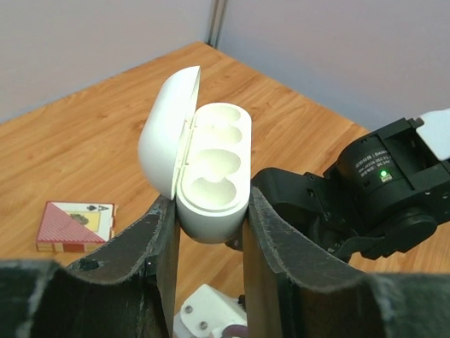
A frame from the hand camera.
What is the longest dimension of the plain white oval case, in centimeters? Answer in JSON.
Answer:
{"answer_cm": 6.1}
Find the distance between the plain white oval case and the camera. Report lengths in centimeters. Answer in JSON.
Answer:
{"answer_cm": 12.5}
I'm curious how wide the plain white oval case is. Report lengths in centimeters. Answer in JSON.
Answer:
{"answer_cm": 3.8}
